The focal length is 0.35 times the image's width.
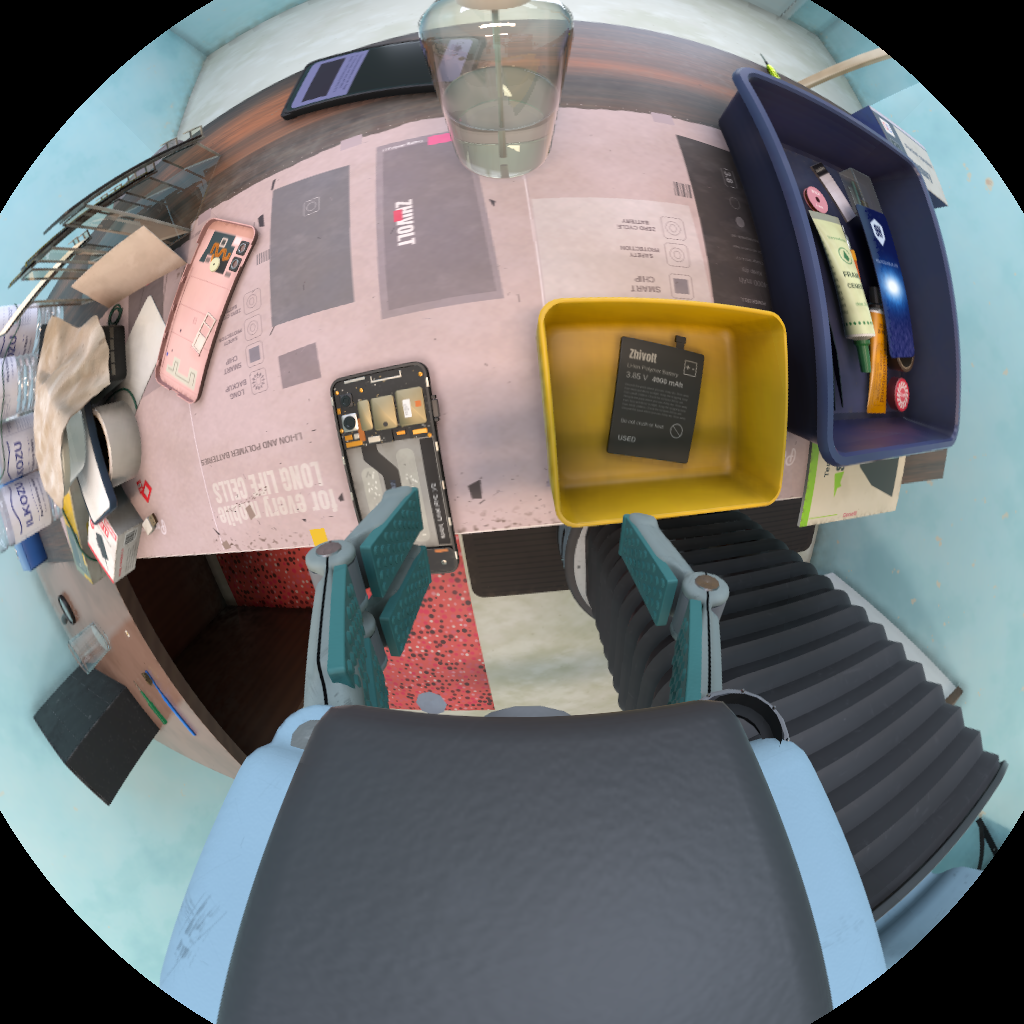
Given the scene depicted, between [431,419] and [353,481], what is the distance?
0.251ft

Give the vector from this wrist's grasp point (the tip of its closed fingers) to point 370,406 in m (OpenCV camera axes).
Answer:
(-0.100, -0.086, 0.089)

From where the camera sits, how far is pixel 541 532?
109.1 centimetres

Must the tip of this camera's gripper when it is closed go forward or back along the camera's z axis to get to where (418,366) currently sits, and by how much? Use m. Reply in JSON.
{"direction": "forward", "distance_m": 0.080}

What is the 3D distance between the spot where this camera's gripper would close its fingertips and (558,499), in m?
0.06

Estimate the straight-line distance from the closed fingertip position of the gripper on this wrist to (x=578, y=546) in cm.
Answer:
72.7

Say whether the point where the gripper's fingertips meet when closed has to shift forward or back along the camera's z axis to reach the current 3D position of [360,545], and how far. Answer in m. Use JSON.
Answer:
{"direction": "back", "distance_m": 0.033}

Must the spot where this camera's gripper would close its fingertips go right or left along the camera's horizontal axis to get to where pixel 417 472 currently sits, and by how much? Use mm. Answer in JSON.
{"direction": "left", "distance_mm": 70}

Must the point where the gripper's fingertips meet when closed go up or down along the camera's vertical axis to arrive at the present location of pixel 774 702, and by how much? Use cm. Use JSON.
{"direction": "down", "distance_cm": 17.4}

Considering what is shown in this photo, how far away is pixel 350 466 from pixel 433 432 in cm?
6.9

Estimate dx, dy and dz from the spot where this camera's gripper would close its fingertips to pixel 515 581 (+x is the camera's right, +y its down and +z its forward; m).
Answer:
(0.007, 0.213, 1.024)

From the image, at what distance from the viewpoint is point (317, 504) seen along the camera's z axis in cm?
25.2

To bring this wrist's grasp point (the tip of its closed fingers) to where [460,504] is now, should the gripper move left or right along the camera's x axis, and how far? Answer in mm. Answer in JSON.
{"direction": "left", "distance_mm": 41}

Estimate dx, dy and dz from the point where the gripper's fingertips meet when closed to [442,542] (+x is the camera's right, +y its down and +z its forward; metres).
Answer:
(-0.055, 0.008, 0.128)

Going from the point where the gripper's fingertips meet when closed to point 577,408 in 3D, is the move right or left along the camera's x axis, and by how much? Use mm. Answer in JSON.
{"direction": "right", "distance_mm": 39}

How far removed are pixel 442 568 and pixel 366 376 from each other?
14.9cm

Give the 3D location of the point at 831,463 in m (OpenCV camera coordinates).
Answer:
(0.205, -0.031, 0.163)

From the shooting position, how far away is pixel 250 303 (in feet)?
0.63

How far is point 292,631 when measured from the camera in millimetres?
1077

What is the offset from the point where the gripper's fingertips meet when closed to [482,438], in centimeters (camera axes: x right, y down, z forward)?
(-2.4, -6.4, 10.2)
